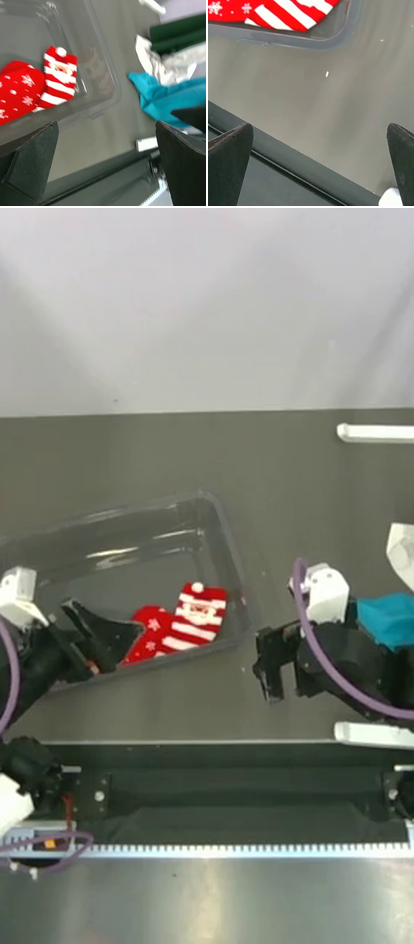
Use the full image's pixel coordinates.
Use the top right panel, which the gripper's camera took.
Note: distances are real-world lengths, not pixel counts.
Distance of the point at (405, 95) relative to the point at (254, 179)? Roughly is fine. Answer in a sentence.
Going straight from the point at (254, 179) to the point at (405, 95) covers 250 millimetres.
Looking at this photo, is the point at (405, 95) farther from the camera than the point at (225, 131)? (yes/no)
No.
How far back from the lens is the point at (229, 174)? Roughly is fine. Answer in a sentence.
The z-distance from the camera to the point at (229, 174) is 115 millimetres.
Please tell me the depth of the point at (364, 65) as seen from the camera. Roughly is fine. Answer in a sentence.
From the lens, the point at (364, 65) is about 312 millimetres away.
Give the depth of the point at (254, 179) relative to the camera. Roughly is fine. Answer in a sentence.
From the look of it, the point at (254, 179) is 342 millimetres from the camera.
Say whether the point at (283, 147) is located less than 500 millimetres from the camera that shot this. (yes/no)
Yes.
